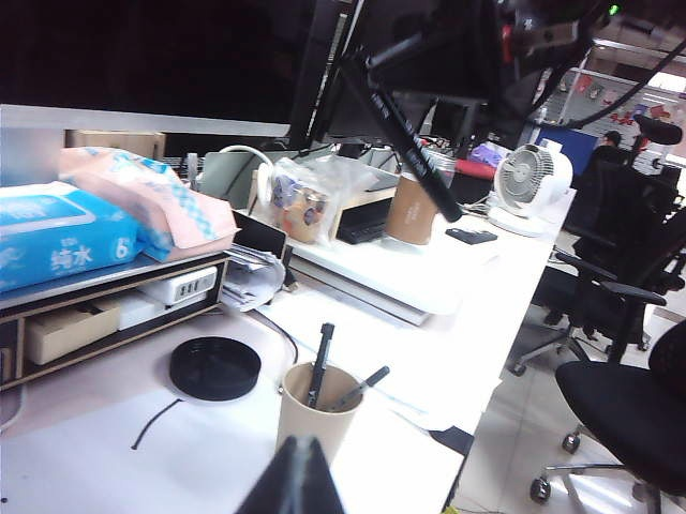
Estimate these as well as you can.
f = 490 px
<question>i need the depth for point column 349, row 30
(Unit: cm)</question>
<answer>approx. 80.8 cm</answer>
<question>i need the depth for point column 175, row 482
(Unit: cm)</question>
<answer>approx. 40.9 cm</answer>
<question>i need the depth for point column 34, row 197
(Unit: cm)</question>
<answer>approx. 46.2 cm</answer>
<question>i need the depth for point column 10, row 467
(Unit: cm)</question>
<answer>approx. 37.9 cm</answer>
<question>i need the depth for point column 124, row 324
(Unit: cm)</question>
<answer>approx. 51.8 cm</answer>
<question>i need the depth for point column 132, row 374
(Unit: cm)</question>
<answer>approx. 51.9 cm</answer>
